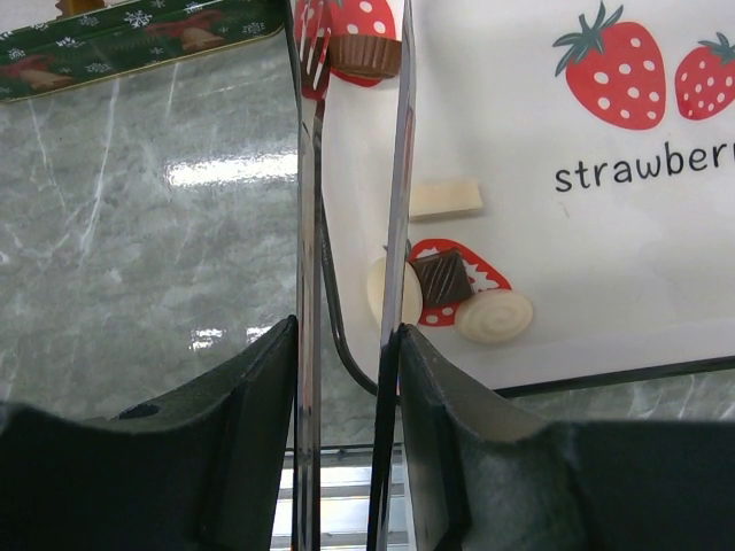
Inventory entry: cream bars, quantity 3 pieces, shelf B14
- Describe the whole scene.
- A gripper reaches over a white tray printed with red strawberries, which sits on a grey marbled surface. Several brown and cream chocolate-like pieces lie on the tray, and a fork is partly hidden behind the gripper. Part of a green box with a snowflake pattern shows at the upper left.
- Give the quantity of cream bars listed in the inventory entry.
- 3 pieces
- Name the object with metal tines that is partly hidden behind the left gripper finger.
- A fork
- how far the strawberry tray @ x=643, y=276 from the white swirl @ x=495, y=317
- 8.0 cm
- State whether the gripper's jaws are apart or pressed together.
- The gripper's jaws are apart, with a gap between them.
